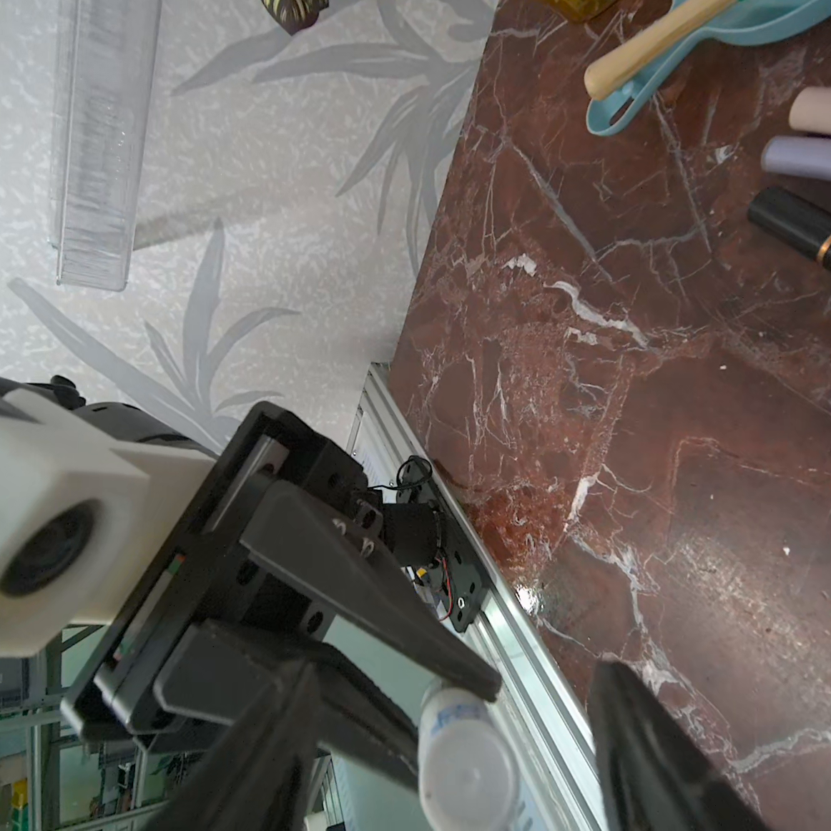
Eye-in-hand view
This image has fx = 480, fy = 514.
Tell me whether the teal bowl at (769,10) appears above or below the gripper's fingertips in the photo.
Above
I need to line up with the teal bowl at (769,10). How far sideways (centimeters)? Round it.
18 cm to the right
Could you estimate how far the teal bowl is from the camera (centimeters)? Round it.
Approx. 28 cm
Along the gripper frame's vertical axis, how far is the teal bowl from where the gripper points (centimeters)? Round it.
15 cm up
